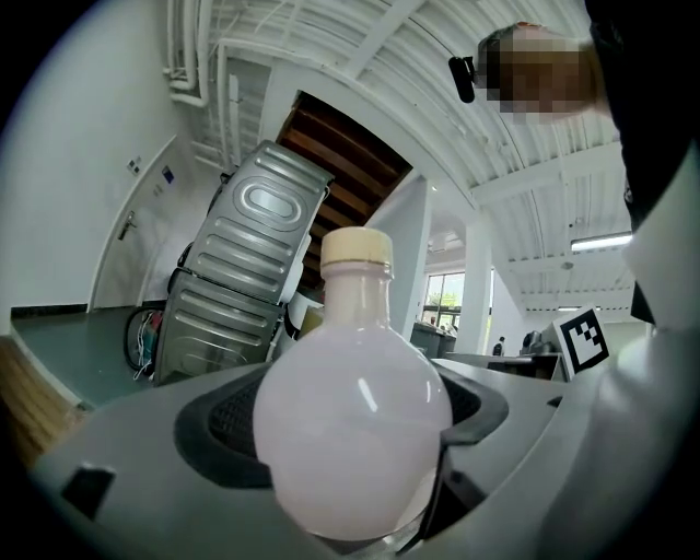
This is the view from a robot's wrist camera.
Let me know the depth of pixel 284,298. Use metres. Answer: Roughly 0.796 metres from the viewpoint.
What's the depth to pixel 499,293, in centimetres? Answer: About 433.6 centimetres from the camera.
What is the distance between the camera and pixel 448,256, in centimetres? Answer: That's 429.2 centimetres.
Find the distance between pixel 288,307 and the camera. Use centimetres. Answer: Its depth is about 149.9 centimetres.
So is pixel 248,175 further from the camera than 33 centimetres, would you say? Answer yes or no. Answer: yes
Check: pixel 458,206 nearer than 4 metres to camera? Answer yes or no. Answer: yes
